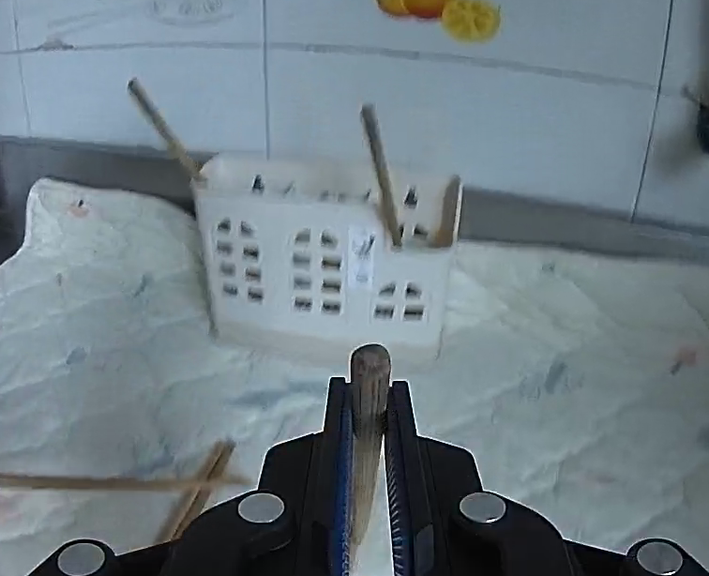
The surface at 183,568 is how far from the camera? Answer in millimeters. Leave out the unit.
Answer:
67
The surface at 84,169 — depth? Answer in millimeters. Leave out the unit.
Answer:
580
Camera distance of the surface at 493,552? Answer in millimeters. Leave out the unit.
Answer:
73
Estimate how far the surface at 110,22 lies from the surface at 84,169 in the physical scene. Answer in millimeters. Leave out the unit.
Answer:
166
